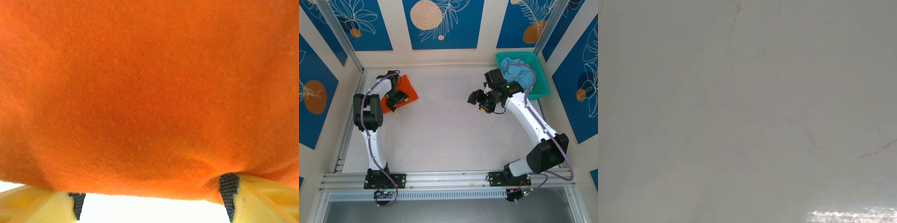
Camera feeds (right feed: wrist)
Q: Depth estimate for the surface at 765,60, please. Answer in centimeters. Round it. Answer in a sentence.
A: Looking through the camera, the surface at 765,60 is about 31 cm away.
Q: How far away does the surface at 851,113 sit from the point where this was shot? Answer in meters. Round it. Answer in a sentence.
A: In camera coordinates, the surface at 851,113 has a depth of 0.28 m.
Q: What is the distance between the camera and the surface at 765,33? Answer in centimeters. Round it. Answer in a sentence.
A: Measured from the camera, the surface at 765,33 is 30 cm away.
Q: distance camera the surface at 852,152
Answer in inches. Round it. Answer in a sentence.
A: From the lens, the surface at 852,152 is about 11 in away.
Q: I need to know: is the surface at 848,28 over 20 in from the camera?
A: No.
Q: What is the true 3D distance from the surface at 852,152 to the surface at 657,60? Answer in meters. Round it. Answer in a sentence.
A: The vector from the surface at 852,152 to the surface at 657,60 has a length of 0.20 m.
